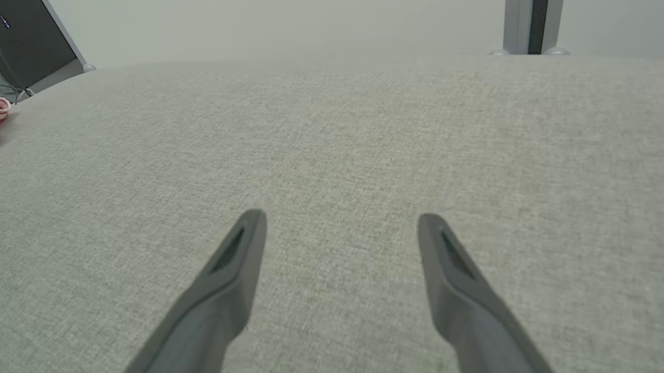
Estimate how far from the lens pixel column 532, row 100 is. Reply in plain English.
The camera depth at pixel column 532, row 100 is 8.8 inches.
Could you tell me how far apart pixel column 363, row 169 and pixel column 265, row 70 really are? Reply in plain English.
Between pixel column 363, row 169 and pixel column 265, row 70, the distance is 8.7 inches.
does pixel column 635, row 320 sit further than 1.8 inches away from the lens
yes
Camera-to-pixel column 8, row 16 range? Reply in plain English.
In this image, the depth of pixel column 8, row 16 is roughly 60.8 inches.
Say the depth of pixel column 230, row 122. Reply in plain English.
Pixel column 230, row 122 is at a depth of 11.1 inches.
What's the spatial distance between pixel column 230, row 122 and pixel column 532, row 100? Reply in plain English.
Pixel column 230, row 122 and pixel column 532, row 100 sit about 7.8 inches from each other.
